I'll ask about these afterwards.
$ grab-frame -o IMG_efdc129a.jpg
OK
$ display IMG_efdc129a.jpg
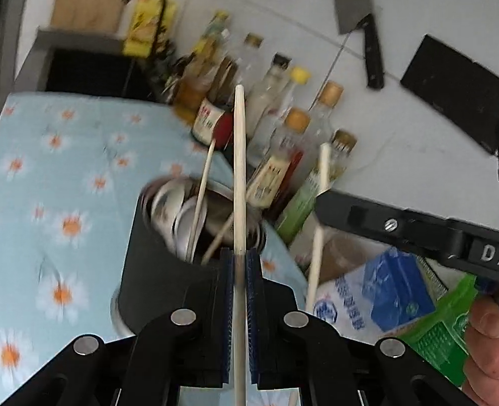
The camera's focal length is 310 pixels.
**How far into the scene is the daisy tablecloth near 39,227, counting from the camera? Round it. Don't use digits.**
thirteen inches

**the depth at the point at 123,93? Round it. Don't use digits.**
forty inches

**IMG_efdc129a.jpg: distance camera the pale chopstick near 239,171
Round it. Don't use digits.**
five inches

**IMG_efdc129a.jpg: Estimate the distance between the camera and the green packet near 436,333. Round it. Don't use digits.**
twelve inches

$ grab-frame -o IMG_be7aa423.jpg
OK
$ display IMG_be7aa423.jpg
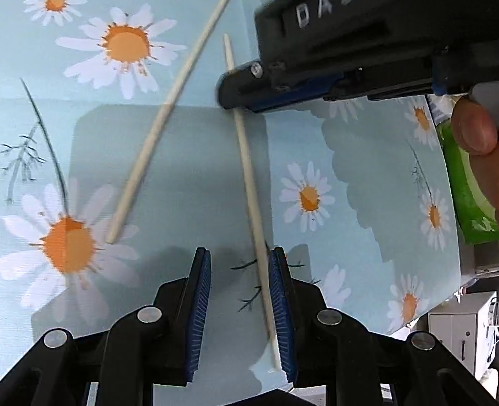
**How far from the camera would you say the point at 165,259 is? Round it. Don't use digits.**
five inches

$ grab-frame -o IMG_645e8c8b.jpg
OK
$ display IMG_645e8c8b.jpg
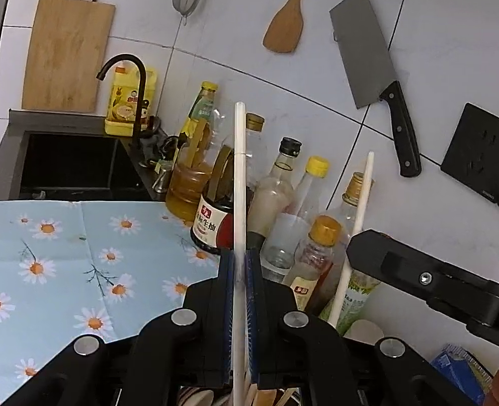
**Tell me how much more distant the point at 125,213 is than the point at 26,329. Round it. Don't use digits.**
twelve inches

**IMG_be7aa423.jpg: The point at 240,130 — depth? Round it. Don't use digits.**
six inches

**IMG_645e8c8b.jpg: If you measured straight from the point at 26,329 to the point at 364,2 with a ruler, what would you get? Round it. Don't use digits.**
twenty-five inches

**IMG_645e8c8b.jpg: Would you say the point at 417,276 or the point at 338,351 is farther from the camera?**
the point at 417,276

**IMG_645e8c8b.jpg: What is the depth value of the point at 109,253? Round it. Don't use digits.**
nineteen inches

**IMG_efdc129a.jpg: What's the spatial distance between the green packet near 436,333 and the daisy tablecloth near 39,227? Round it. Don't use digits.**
twenty-one inches

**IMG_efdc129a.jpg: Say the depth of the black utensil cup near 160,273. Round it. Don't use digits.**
nine inches

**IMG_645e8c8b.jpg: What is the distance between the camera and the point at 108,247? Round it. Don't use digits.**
nineteen inches

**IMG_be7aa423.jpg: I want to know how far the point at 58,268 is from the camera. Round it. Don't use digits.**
four inches

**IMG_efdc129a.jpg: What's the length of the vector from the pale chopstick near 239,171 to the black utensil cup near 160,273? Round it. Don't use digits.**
five inches

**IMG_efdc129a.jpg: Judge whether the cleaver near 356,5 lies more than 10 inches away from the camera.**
yes

